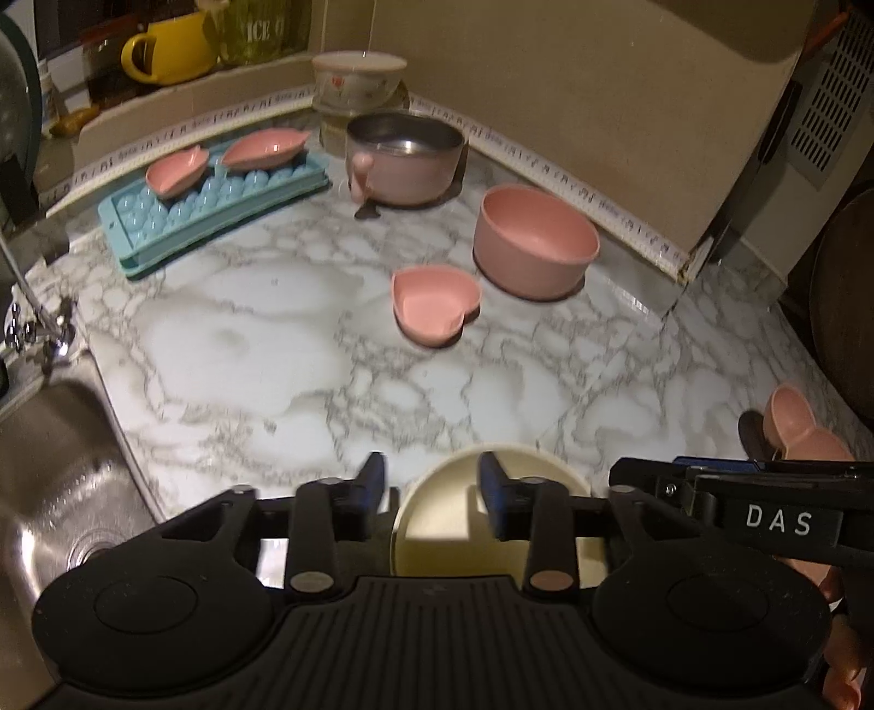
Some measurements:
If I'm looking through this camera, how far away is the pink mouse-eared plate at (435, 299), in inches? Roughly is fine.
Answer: Roughly 13 in.
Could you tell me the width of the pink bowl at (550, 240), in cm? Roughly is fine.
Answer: Close to 10 cm.
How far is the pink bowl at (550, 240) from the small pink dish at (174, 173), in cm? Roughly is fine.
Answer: About 39 cm.
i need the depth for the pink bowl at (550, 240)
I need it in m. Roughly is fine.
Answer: Depth: 0.39 m.
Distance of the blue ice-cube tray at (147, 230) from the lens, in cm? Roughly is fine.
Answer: Roughly 30 cm from the viewpoint.
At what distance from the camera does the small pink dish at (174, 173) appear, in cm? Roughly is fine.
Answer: 33 cm from the camera.
